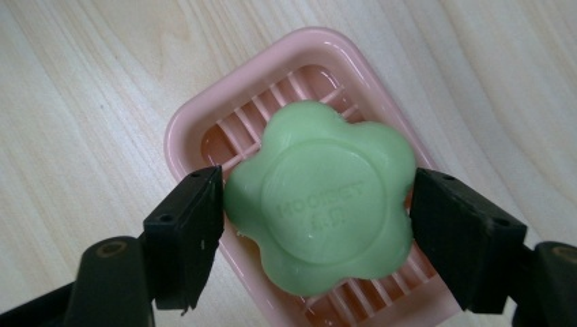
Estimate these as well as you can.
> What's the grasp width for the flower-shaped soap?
51 mm.
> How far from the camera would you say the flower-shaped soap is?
76 mm.
